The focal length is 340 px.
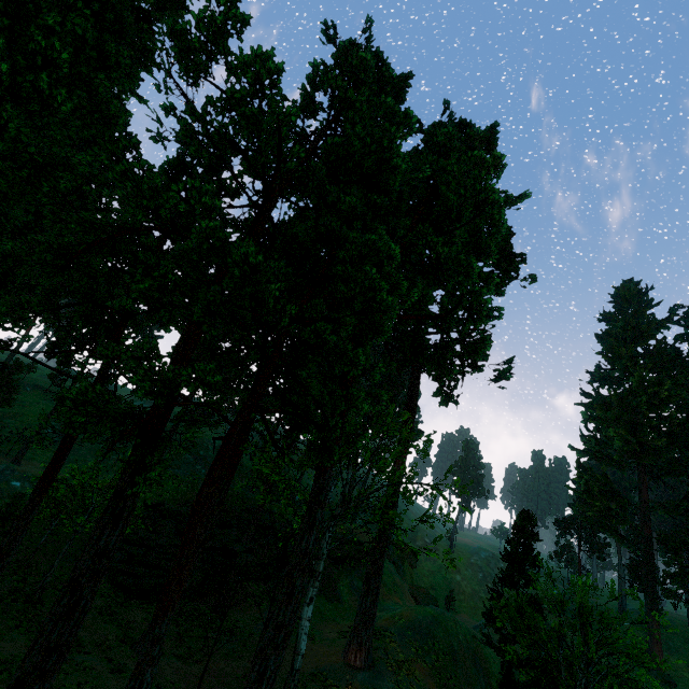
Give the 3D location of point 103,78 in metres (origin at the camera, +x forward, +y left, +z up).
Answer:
(10.11, 7.06, 7.82)

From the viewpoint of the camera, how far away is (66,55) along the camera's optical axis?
8.33m

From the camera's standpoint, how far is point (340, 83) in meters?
18.8

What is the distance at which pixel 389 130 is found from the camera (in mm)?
15445

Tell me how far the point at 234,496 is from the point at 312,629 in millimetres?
13455

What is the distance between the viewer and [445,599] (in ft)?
174

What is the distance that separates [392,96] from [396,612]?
42339 mm

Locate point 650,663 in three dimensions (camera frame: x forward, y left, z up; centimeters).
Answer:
(1559, -1386, -1444)

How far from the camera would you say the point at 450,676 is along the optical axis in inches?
1090

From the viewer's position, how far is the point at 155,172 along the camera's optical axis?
1149 cm

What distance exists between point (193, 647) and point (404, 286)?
79.7 ft

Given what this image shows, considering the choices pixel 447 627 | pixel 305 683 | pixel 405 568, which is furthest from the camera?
pixel 405 568

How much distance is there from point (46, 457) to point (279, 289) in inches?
1909

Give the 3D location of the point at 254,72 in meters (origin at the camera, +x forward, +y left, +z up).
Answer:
(12.06, 3.15, 9.52)

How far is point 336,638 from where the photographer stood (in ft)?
93.1

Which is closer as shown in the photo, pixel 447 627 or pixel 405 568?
pixel 447 627

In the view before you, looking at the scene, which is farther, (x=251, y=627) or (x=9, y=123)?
(x=251, y=627)

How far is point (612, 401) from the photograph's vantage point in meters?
58.8

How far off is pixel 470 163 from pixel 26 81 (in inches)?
854

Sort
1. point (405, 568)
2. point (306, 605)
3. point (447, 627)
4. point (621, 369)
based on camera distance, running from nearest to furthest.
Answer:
point (306, 605) → point (447, 627) → point (405, 568) → point (621, 369)

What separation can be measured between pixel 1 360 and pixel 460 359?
9082cm

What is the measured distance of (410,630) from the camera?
98.3 ft
